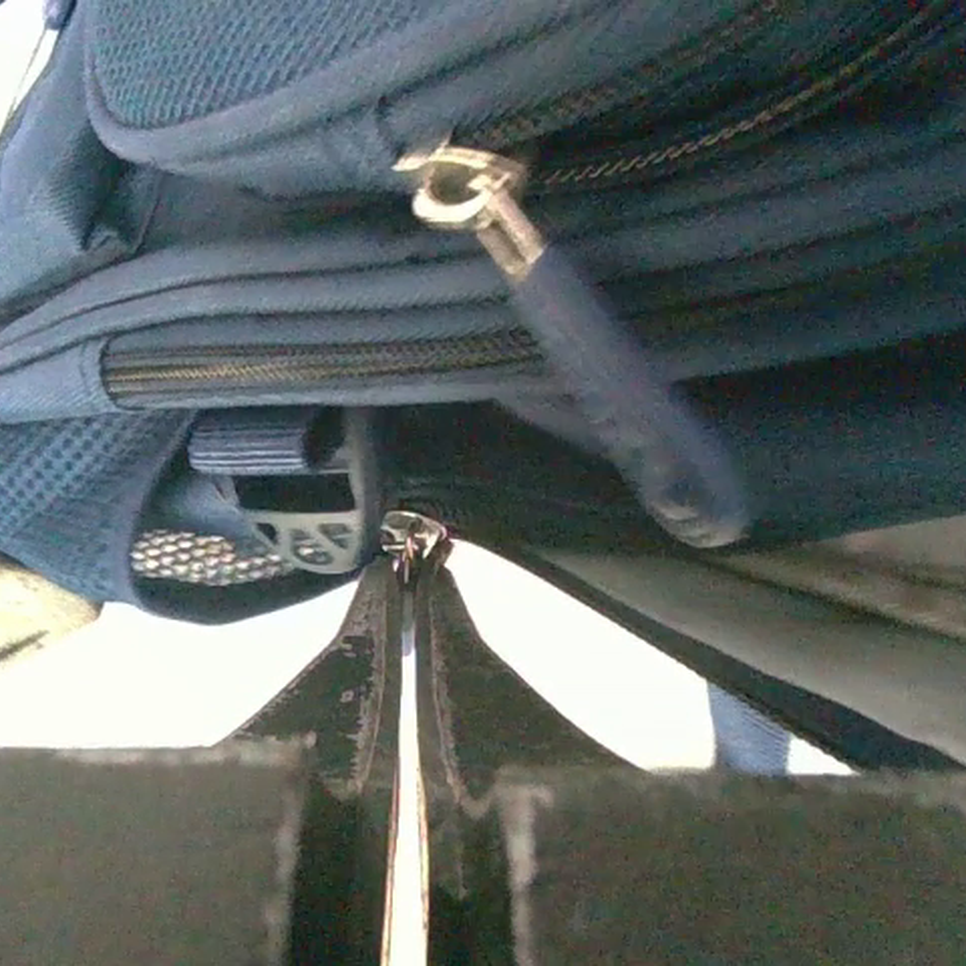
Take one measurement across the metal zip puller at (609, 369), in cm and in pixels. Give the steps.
Real size ≈ 4.7 cm
Edge pixels: (437, 150), (740, 536)
Apparent size = √((740 − 437)² + (536 − 150)²) = 491 px
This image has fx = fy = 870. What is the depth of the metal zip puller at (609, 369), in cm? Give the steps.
Depth = focal length × real size / apparent size = 870 × 4.7 / 491 = 8.3 cm
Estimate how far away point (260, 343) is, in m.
0.116
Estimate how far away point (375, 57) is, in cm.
8.3
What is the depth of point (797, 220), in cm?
7.7
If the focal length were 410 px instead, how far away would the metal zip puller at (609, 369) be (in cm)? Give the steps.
Depth = focal length × real size / apparent size = 410 × 4.7 / 491 = 3.9 cm
